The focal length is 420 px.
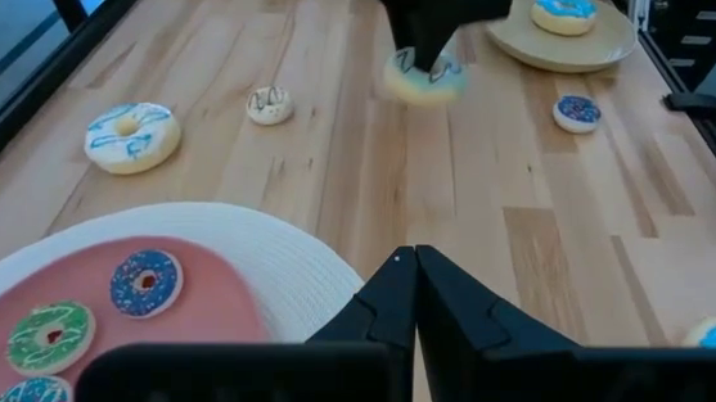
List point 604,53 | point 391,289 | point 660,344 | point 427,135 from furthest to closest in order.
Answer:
point 604,53 > point 427,135 > point 660,344 > point 391,289

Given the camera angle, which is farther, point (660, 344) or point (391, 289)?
point (660, 344)

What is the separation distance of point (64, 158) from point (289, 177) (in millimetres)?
224

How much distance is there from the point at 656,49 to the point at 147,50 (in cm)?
67.6

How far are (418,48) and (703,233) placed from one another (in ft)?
0.996

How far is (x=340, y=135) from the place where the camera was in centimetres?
43.4

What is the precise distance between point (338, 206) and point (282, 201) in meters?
0.051

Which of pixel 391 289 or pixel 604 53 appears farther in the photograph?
pixel 604 53

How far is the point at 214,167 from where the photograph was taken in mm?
408

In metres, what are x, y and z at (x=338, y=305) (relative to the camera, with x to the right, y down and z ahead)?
(-0.014, 0.078, 0.313)

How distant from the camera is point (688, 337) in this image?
10.94 inches

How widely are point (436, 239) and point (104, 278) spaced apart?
254 mm

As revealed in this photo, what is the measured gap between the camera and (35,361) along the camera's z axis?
27.2 centimetres

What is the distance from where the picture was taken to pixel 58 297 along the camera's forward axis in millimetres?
302

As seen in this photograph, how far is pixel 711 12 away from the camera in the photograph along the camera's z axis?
0.638m

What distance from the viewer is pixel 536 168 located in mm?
400

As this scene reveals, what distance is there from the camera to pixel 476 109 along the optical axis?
1.499 feet

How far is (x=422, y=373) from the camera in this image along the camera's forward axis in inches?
11.13

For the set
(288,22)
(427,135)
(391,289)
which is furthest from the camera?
(288,22)

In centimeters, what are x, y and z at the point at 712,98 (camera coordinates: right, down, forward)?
(40.9, -11.9, 45.3)

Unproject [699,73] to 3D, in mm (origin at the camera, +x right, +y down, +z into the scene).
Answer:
(618, -230, 710)

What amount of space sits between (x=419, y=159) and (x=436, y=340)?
33.9 centimetres

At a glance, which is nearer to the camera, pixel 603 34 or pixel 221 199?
pixel 221 199
